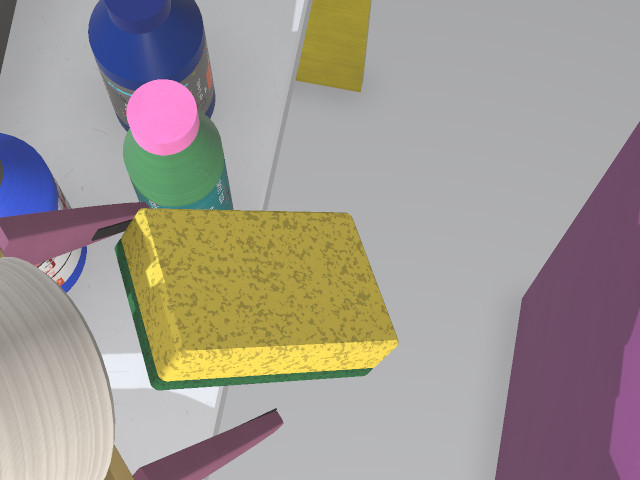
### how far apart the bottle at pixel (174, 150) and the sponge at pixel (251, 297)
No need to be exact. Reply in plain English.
A string stretched from the bottle at pixel (174, 150) to the sponge at pixel (251, 297) would measure 105 mm.

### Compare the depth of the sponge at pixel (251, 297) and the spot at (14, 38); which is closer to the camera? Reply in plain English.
Comparing how far the sponge at pixel (251, 297) and the spot at (14, 38) are from the camera, the nearer is the sponge at pixel (251, 297).

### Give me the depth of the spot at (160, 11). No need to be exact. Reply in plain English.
Looking through the camera, the spot at (160, 11) is about 565 mm away.

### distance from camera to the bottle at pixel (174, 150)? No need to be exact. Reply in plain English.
The distance between the lens and the bottle at pixel (174, 150) is 528 mm.

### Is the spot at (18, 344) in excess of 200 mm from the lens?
yep

